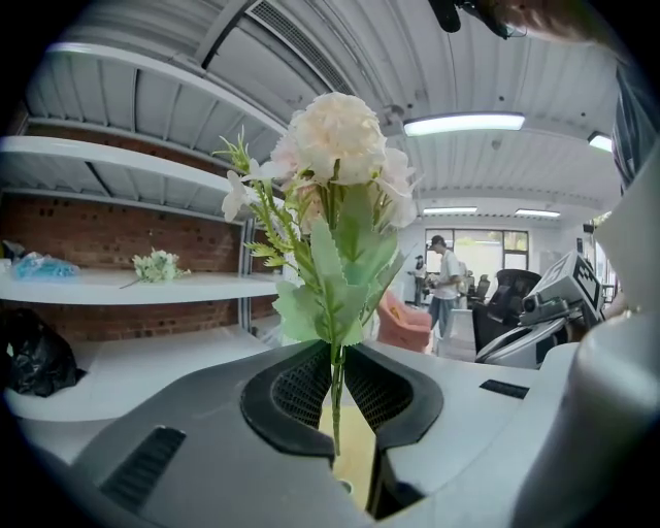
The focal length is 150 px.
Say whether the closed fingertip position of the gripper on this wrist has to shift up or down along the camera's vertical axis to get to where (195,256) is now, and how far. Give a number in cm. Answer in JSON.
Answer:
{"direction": "up", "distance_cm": 10.6}

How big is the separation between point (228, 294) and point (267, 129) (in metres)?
0.859

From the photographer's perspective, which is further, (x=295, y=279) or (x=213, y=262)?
(x=213, y=262)

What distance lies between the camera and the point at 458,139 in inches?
55.30

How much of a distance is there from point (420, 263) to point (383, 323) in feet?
12.795

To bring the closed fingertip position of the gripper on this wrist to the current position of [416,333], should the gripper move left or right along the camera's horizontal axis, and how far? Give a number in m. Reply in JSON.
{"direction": "right", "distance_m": 0.779}

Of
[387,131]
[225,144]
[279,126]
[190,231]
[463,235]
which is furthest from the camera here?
[463,235]

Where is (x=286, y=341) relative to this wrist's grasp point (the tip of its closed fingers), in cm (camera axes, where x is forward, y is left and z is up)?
(69.4, 27.3, -38.8)

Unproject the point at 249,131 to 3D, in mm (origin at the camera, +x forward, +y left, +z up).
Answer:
(662, 477, 751)

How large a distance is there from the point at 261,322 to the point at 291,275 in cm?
76.2

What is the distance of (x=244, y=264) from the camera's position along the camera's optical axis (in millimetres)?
1148

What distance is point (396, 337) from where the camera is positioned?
143.9cm

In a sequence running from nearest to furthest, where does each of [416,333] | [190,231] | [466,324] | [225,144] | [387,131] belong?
[225,144]
[190,231]
[466,324]
[416,333]
[387,131]

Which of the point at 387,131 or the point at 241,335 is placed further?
the point at 387,131

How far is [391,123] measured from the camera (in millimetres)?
1472

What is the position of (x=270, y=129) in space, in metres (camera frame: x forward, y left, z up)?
(0.643, 0.332, 0.714)

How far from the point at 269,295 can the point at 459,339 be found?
5.840 feet

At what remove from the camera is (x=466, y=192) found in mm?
2502

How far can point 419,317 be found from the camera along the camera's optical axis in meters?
1.703

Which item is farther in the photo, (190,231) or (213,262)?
(213,262)

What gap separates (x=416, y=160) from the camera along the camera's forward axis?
2085 millimetres

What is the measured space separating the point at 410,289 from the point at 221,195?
5.394 m

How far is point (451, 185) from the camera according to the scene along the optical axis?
2561 mm

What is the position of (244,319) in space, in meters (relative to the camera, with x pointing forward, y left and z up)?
(1.141, 0.724, -0.457)

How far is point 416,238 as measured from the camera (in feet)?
16.283

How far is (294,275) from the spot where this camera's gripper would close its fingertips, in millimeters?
769

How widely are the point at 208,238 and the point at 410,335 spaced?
6.301 ft
